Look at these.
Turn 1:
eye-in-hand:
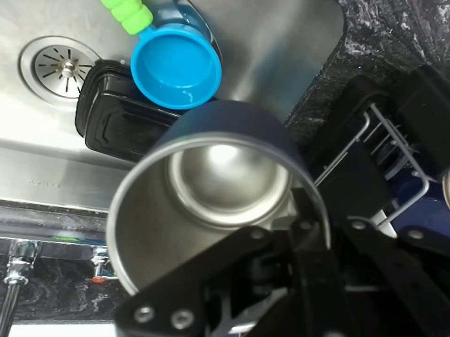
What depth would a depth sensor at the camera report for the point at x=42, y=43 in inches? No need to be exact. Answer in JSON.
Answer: {"value_in": 19}
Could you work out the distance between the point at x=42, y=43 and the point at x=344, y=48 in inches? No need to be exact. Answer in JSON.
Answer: {"value_in": 15}
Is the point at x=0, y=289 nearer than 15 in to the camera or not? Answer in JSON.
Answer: {"value": false}
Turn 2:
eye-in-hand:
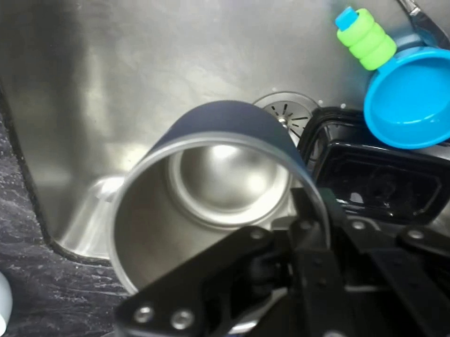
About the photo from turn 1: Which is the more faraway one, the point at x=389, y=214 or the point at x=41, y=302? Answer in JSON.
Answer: {"value": "point at x=41, y=302"}
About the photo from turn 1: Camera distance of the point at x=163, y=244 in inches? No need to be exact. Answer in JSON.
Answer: {"value_in": 7}
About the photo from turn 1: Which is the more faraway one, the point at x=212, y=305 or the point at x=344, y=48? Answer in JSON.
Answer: {"value": "point at x=344, y=48"}
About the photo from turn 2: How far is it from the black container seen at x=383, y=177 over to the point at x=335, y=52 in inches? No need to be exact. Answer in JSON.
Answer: {"value_in": 7}
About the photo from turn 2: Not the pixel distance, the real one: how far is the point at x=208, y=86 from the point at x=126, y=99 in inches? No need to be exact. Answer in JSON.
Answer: {"value_in": 4}
